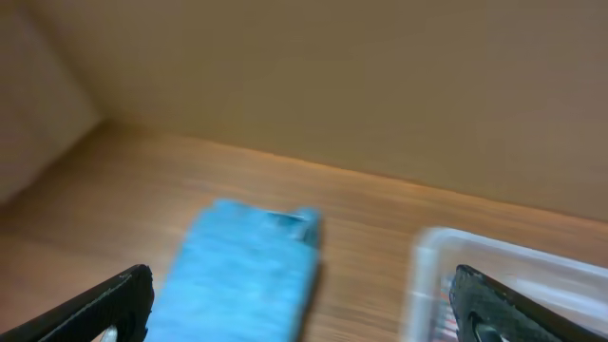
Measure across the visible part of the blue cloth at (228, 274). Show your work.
Actual span ≈ 17.6 cm
Edge pixels: (172, 269), (311, 283)
Apparent span = √((311 − 172)² + (283 − 269)²) = 140 px
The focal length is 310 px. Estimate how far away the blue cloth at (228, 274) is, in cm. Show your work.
Depth = focal length × actual span / apparent span = 310 × 17.6 / 140 = 39.0 cm
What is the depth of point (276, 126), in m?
0.510
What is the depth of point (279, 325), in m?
0.340
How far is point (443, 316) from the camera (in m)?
0.264
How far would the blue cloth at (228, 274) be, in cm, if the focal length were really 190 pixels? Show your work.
Depth = focal length × actual span / apparent span = 190 × 17.6 / 140 = 23.9 cm
